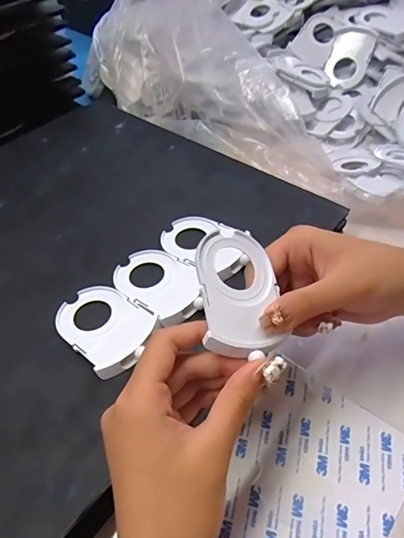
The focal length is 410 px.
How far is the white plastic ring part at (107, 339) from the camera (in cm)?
30.0
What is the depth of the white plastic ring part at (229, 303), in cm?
24.7
